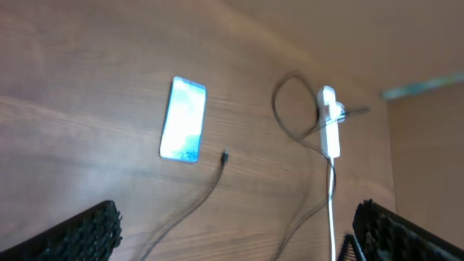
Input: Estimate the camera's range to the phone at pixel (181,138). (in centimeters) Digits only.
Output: 45.0
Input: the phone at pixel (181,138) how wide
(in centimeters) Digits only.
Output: 7.2
